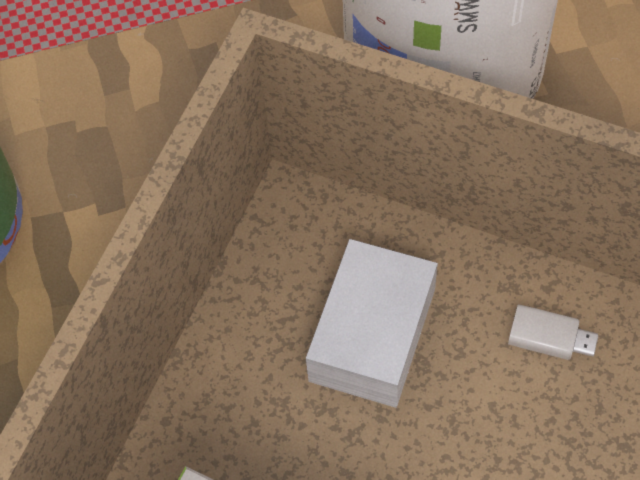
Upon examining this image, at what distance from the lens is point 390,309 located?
404mm

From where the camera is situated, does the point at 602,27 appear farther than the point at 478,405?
Yes

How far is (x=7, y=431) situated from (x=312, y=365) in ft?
0.344

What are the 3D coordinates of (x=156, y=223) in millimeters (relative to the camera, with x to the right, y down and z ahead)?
(-47, -5, 366)

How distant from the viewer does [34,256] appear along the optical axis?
444 millimetres

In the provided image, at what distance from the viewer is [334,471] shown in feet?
1.308

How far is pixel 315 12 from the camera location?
1.614 feet

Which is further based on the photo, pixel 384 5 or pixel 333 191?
pixel 333 191

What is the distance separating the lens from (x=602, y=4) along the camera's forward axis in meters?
0.488

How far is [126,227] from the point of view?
361 millimetres

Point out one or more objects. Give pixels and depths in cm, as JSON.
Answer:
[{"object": "plug", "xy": [550, 333], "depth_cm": 41.1}]

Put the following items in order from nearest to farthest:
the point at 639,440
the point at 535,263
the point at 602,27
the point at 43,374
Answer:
the point at 43,374, the point at 639,440, the point at 535,263, the point at 602,27

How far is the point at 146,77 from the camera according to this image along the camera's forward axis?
480 mm

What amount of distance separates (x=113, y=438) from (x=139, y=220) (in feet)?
0.247

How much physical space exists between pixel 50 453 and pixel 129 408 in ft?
0.173

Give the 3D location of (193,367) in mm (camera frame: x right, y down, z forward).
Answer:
(-42, 42, 418)

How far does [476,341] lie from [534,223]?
0.043m

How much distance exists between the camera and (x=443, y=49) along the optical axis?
409 mm
